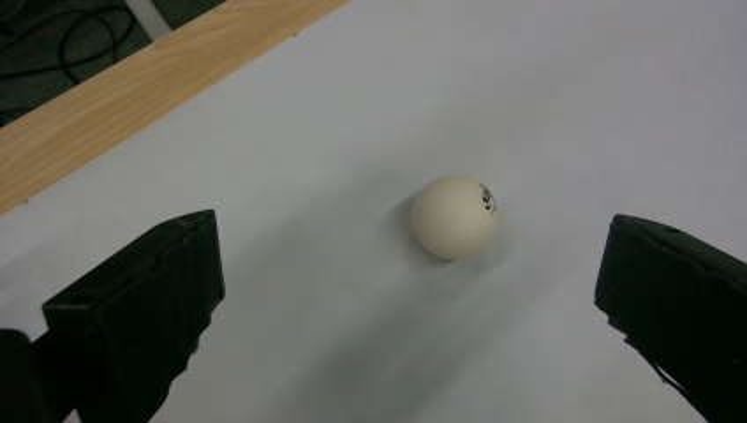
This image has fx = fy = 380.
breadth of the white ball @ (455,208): 3.8 centimetres
